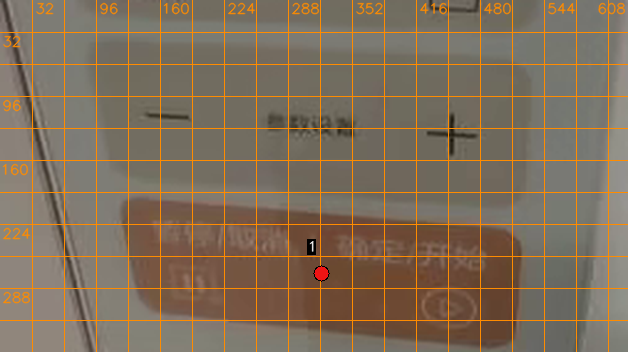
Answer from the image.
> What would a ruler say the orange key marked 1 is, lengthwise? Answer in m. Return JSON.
{"result_m": 0.058}
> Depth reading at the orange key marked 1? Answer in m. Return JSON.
{"result_m": 0.143}
